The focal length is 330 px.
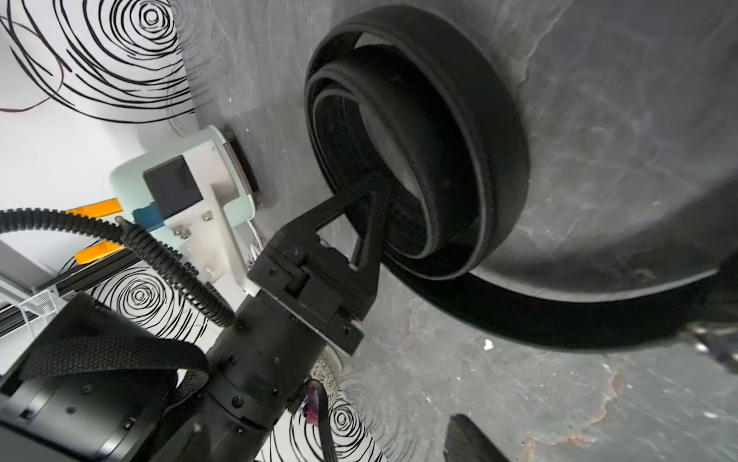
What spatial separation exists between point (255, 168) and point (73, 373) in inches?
12.63

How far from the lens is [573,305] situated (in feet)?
0.536

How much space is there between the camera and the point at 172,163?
1.238 feet

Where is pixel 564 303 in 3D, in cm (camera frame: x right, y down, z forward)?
(9.1, 3.3, 16.8)

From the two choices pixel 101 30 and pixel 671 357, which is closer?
pixel 671 357

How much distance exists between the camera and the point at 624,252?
0.464ft

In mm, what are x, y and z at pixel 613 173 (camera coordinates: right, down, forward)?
(87, -19, 131)

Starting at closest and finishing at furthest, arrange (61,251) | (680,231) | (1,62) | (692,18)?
(692,18) → (680,231) → (1,62) → (61,251)

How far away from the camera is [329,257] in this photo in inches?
7.16

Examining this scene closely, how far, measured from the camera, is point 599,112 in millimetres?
125

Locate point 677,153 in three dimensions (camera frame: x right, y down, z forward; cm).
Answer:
(9.5, -2.2, 11.6)

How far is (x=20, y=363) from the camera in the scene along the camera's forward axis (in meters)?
0.123

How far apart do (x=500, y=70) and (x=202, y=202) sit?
36.8 cm

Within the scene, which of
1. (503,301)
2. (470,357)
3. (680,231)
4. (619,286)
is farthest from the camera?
(470,357)

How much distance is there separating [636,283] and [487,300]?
0.066m

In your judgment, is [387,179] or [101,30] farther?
[101,30]

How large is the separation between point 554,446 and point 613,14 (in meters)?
0.228

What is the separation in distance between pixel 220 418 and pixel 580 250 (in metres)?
0.188

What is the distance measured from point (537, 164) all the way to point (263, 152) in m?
0.308

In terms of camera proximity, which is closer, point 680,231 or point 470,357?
point 680,231

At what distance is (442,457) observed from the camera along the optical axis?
1.190 feet

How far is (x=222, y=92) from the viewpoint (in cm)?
38.6

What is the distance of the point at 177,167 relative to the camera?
381mm
